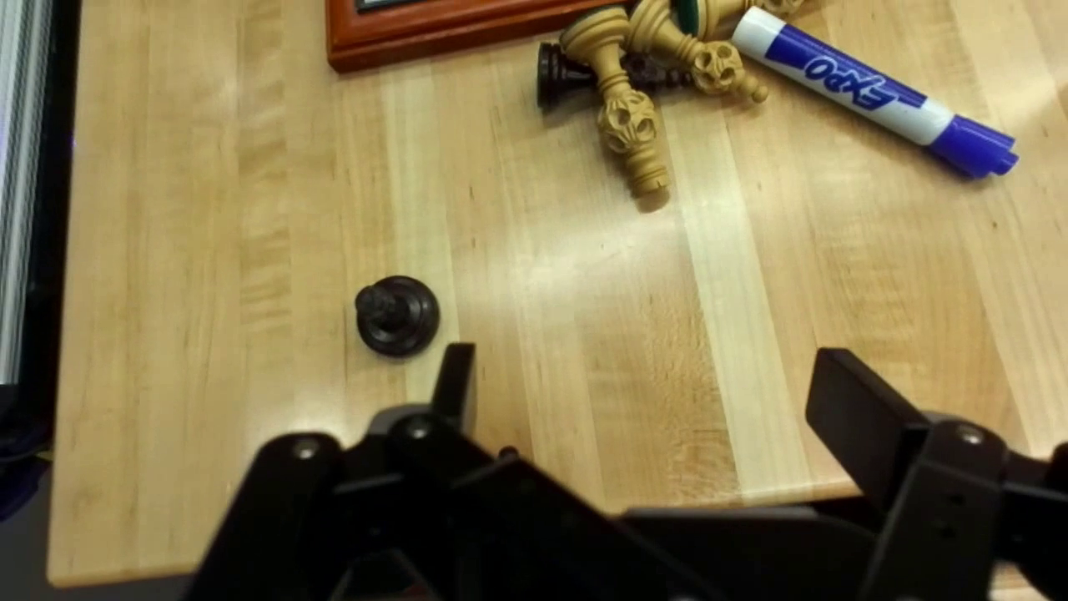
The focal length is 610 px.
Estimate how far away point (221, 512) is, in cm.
27.2
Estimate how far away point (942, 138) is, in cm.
24.3
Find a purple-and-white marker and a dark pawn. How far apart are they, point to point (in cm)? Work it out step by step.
Purple-and-white marker: pixel (875, 92), depth ~ 24.7 cm
Dark pawn: pixel (398, 318), depth ~ 25.8 cm
Offset across the image ~ 21.6 cm
Depth offset = 25.8 - 24.7 = 1.1 cm
Total distance = sqrt(offset across the image**2 + depth offset**2) = sqrt(21.6**2 + 1.1**2) = 21.6 cm
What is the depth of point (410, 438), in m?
0.110
